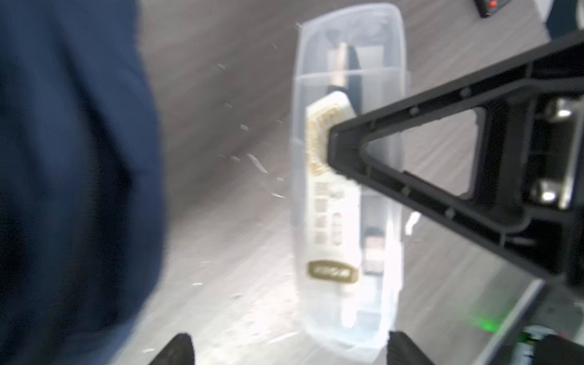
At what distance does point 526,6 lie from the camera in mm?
334

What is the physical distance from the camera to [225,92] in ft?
0.642

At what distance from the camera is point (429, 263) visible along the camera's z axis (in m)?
0.258

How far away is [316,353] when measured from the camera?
210 mm

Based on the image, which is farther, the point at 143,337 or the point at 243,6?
the point at 243,6

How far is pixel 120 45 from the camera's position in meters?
0.166

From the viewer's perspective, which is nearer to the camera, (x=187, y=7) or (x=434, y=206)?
(x=434, y=206)

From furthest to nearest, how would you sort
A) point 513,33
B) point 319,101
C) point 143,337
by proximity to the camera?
point 513,33 > point 143,337 > point 319,101

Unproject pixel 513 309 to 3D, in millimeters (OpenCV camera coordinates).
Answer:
(229, 124, 298)

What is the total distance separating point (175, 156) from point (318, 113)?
0.110m

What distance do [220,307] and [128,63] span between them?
153 millimetres

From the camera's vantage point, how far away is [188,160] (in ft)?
0.602

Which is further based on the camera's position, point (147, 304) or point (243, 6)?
point (243, 6)

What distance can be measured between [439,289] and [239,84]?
239mm

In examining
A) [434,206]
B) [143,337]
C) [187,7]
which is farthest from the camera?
[187,7]

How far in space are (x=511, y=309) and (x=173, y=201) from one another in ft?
1.131

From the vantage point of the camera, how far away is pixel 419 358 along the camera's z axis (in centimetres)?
8.1

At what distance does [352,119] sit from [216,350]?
16.5 centimetres

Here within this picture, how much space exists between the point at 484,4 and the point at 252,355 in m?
0.368

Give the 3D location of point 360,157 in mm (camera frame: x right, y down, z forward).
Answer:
(24, -8, 102)

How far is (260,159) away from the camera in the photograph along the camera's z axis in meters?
0.203

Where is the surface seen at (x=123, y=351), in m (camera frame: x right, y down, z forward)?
(-0.101, 0.095, 0.163)

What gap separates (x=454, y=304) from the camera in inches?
10.50
